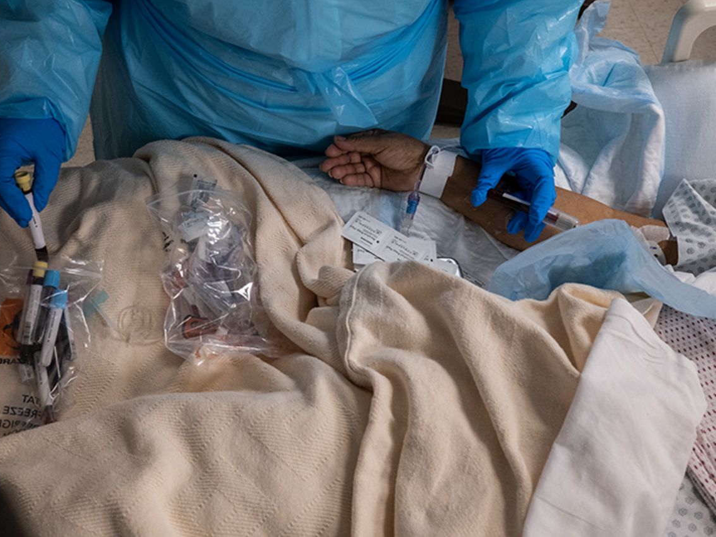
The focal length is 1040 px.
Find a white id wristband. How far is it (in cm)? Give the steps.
Pixel: (436, 171)
Endpoints: (429, 194), (444, 149)
Size in pixels = sqrt((444 - 429)**2 + (194 - 149)**2) = 47 px
Physical size ~ 5.9 cm
Distance = focal length * physical size / size in pixels = 1040 * 5.9 / 47 = 130.6 cm
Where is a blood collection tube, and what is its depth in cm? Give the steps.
Pixel: (34, 217)
Endpoints: (22, 171), (45, 261)
Size in pixels = sqrt((45 - 22)**2 + (261 - 171)**2) = 93 px
Physical size ~ 9.6 cm
Distance = focal length * physical size / size in pixels = 1040 * 9.6 / 93 = 107.4 cm
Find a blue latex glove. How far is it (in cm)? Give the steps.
Pixel: (16, 154)
Endpoints: (10, 215), (26, 119)
Size in pixels = sqrt((26 - 10)**2 + (215 - 119)**2) = 97 px
Physical size ~ 10.2 cm
Distance = focal length * physical size / size in pixels = 1040 * 10.2 / 97 = 109.4 cm
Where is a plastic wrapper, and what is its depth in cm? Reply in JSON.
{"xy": [2, 350], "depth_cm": 102.0}
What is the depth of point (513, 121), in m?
1.220
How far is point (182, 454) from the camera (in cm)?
92.6
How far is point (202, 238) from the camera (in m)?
1.110
